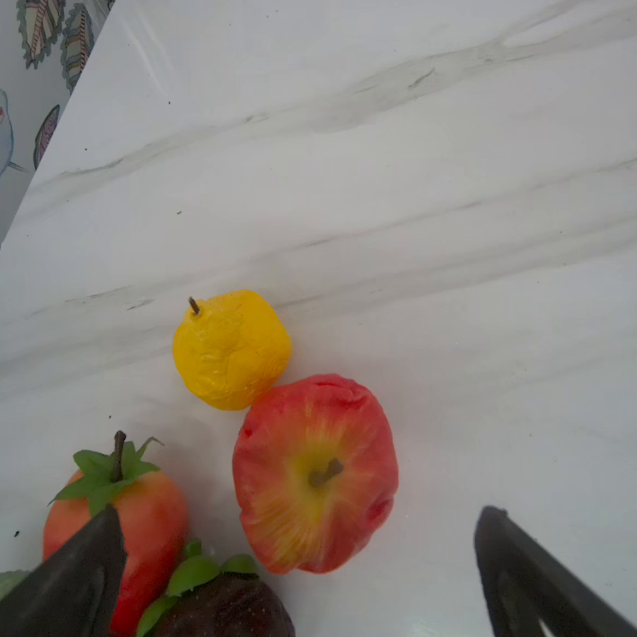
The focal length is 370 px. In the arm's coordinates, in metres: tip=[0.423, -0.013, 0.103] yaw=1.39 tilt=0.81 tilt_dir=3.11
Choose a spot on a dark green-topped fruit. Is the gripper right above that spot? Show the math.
Dark green-topped fruit: pixel (223, 619)
Going straight down, the gripper lands at: (314, 512)
Offset right in the image: about -0.037 m
Offset up in the image: about -0.037 m
Image right, in the arm's axes = (cos(yaw), sin(yaw)) = (cos(1.39), sin(1.39)) = (0.180, 0.984)
Image up, in the arm's axes = (-sin(yaw), cos(yaw)) = (-0.984, 0.180)
Move = offset right * image right + offset up * image up = -0.037 * (0.180, 0.984) + (-0.037) * (-0.984, 0.180) = (0.030, -0.043) m
Target = tip + move = (0.423, -0.013) + (0.030, -0.043) = (0.453, -0.056) m
Length of the move = sqrt(0.030^2 + (-0.043)^2) = 0.052 m
Lined up (within 0.02 m)? 0.052 >= 0.02, so no
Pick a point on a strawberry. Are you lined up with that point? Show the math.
Strawberry: pixel (150, 512)
Going straight down, the gripper lands at: (314, 512)
Offset right in the image: about -0.073 m
Offset up in the image: about -0.005 m
Image right, in the arm's axes = (cos(yaw), sin(yaw)) = (cos(1.39), sin(1.39)) = (0.180, 0.984)
Image up, in the arm's axes = (-sin(yaw), cos(yaw)) = (-0.984, 0.180)
Move = offset right * image right + offset up * image up = -0.073 * (0.180, 0.984) + (-0.005) * (-0.984, 0.180) = (-0.008, -0.073) m
Target = tip + move = (0.423, -0.013) + (-0.008, -0.073) = (0.415, -0.086) m
Length of the move = sqrt((-0.008)^2 + (-0.073)^2) = 0.073 m
Lined up (within 0.02 m)? 0.073 >= 0.02, so no
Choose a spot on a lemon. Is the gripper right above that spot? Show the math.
Lemon: pixel (231, 351)
Going straight down, the gripper lands at: (314, 512)
Offset right in the image: about -0.037 m
Offset up in the image: about 0.057 m
Image right, in the arm's axes = (cos(yaw), sin(yaw)) = (cos(1.39), sin(1.39)) = (0.180, 0.984)
Image up, in the arm's axes = (-sin(yaw), cos(yaw)) = (-0.984, 0.180)
Move = offset right * image right + offset up * image up = -0.037 * (0.180, 0.984) + 0.057 * (-0.984, 0.180) = (-0.063, -0.026) m
Target = tip + move = (0.423, -0.013) + (-0.063, -0.026) = (0.360, -0.039) m
Length of the move = sqrt((-0.063)^2 + (-0.026)^2) = 0.068 m
Lined up (within 0.02 m)? 0.068 >= 0.02, so no
